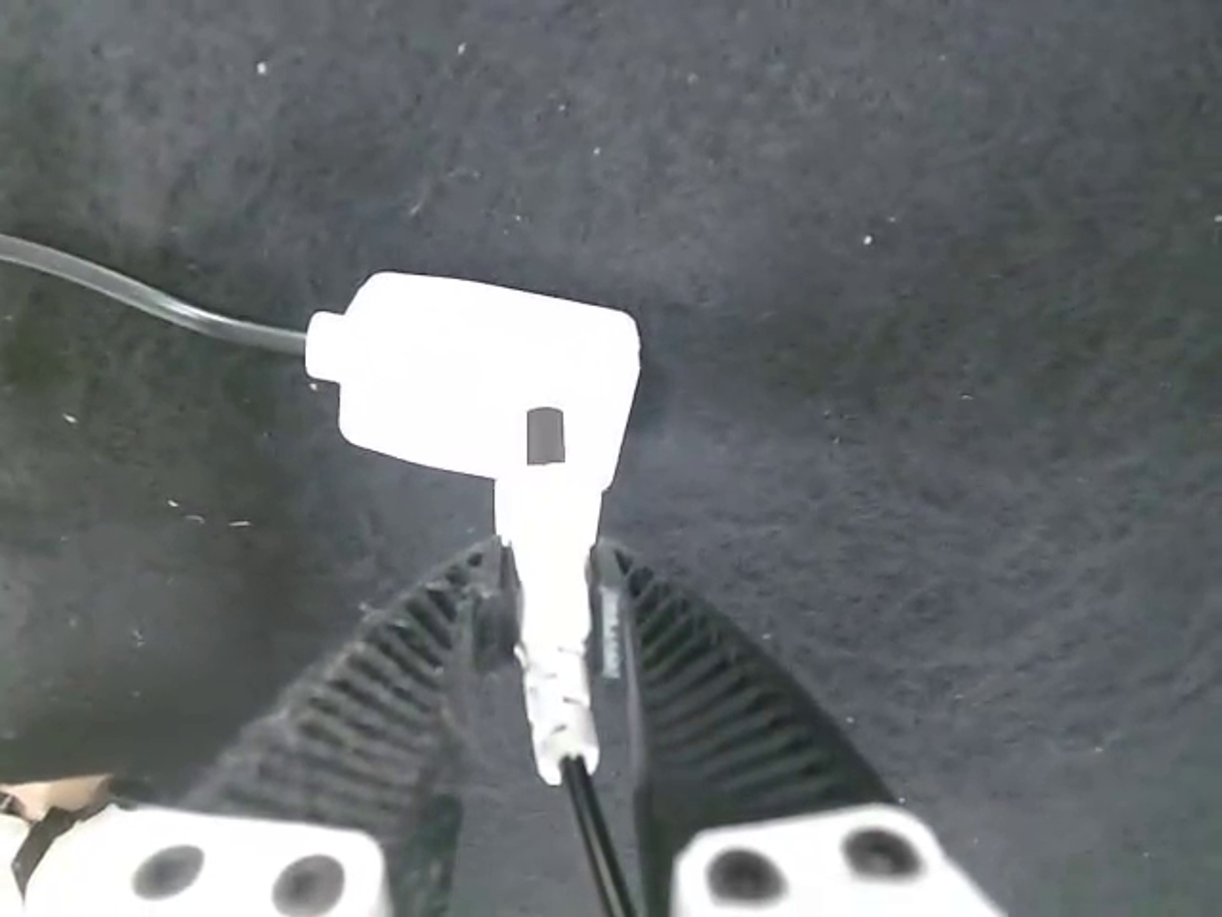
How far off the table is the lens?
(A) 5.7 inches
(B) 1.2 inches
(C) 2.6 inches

(A) 5.7 inches

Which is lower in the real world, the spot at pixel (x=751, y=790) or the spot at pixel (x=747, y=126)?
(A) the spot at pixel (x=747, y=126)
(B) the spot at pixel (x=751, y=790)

(A) the spot at pixel (x=747, y=126)

